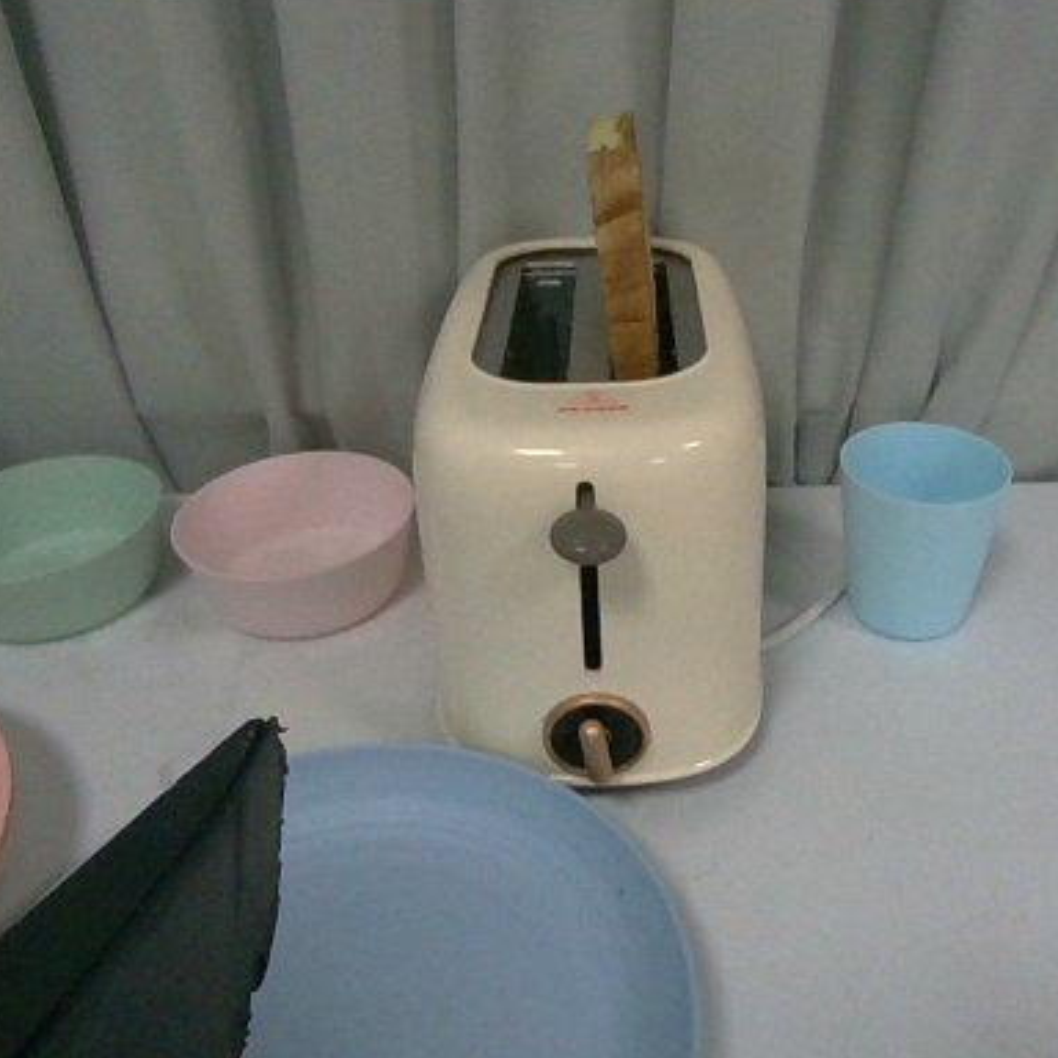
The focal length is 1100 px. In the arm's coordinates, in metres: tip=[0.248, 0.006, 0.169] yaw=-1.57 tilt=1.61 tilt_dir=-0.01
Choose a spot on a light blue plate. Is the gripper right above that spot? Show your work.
Light blue plate: pixel (444, 949)
Where the gripper would land: below the image
Error right in the image ~ -0.068 m
Error up in the image ~ 0.179 m
Image right, in the arm's axes = (cos(yaw), sin(yaw)) = (cos(-1.57), sin(-1.57)) = (0.001, -1.000)
Image up, in the arm's axes = (-sin(yaw), cos(yaw)) = (1.000, 0.001)
Move = error right * image right + error up * image up = -0.068 * (0.001, -1.000) + 0.179 * (1.000, 0.001) = (0.179, 0.068) m
Goal = tip + move = (0.248, 0.006) + (0.179, 0.068) = (0.427, 0.074) m
Distance to move = sqrt(0.179**2 + 0.068**2) = 0.191 m
Lined up (within 0.02 m)? 0.191 >= 0.02, so no
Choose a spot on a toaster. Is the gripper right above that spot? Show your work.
Toaster: pixel (500, 522)
Where the gripper would land: below the image
Error right in the image ~ -0.045 m
Error up in the image ~ 0.245 m
Image right, in the arm's axes = (cos(yaw), sin(yaw)) = (cos(-1.57), sin(-1.57)) = (0.001, -1.000)
Image up, in the arm's axes = (-sin(yaw), cos(yaw)) = (1.000, 0.001)
Move = error right * image right + error up * image up = -0.045 * (0.001, -1.000) + 0.245 * (1.000, 0.001) = (0.245, 0.045) m
Goal = tip + move = (0.248, 0.006) + (0.245, 0.045) = (0.493, 0.051) m
Distance to move = sqrt(0.245**2 + 0.045**2) = 0.249 m
Lined up (within 0.02 m)? 0.249 >= 0.02, so no
